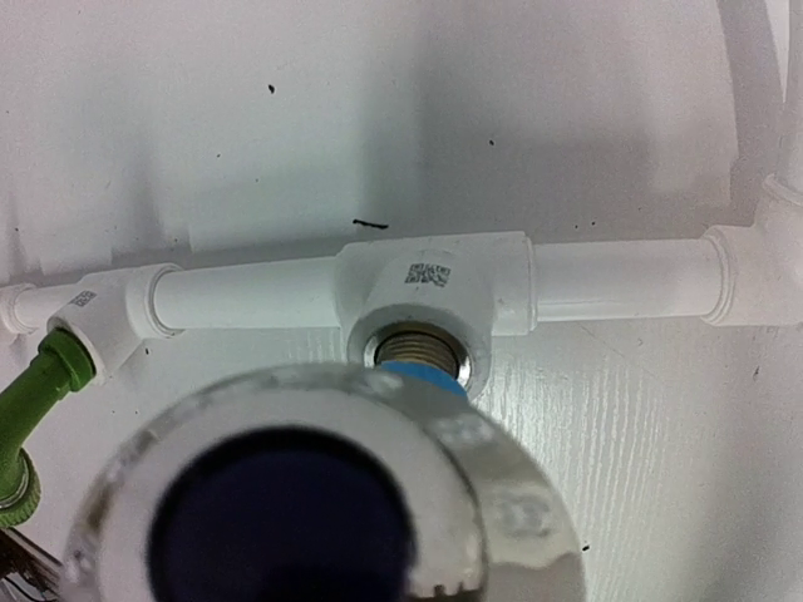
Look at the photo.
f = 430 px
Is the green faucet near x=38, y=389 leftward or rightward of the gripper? Left for the green faucet near x=38, y=389.
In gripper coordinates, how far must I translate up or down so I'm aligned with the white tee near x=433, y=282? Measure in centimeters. Go 4.4 centimeters up.
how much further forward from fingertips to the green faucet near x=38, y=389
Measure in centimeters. 3.6 centimeters along the approach axis.
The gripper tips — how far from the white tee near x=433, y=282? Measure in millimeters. Close to 58 millimeters.
